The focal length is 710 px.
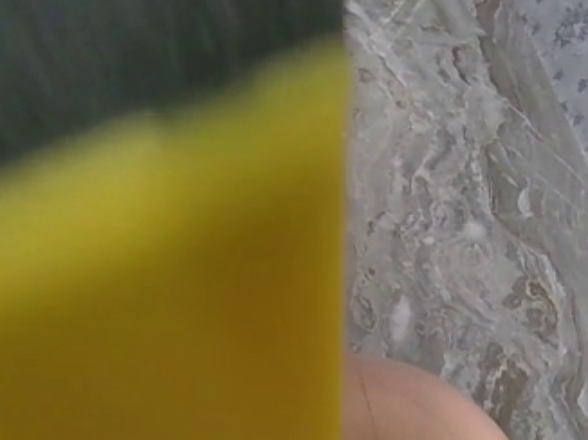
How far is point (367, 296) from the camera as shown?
1.369 ft

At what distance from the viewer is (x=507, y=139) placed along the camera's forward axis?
0.575 m

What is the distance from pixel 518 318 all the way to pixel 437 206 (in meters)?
0.095

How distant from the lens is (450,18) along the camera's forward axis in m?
0.635

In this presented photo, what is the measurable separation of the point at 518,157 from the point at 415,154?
0.367 ft

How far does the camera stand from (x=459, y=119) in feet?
1.832

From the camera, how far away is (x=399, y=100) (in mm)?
535

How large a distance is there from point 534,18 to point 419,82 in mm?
233

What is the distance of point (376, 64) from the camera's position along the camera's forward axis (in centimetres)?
54.6

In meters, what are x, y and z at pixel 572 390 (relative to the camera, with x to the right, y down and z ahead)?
(0.186, 0.114, 0.454)

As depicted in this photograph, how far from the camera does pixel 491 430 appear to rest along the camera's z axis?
0.260 feet

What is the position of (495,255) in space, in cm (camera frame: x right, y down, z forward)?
(14.2, 2.5, 49.1)

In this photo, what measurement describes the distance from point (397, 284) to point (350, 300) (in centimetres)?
3.9

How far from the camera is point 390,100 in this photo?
53.0cm

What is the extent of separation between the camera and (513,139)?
57.9 centimetres

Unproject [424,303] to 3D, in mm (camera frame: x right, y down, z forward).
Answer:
(82, 52, 435)

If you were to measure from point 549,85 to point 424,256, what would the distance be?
29.3 centimetres
